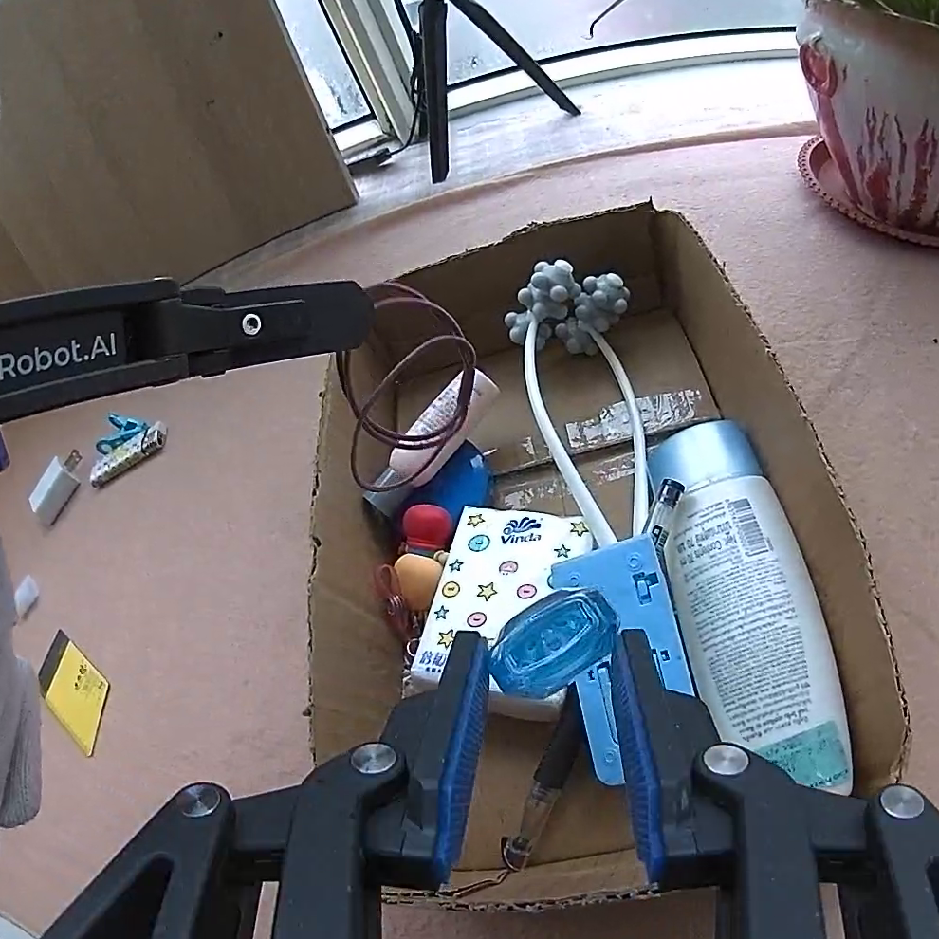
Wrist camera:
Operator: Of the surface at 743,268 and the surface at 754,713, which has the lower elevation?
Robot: The surface at 743,268.
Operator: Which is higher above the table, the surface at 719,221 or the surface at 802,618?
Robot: The surface at 802,618.
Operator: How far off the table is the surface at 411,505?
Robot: 1 in.
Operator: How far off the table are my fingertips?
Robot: 4 in.
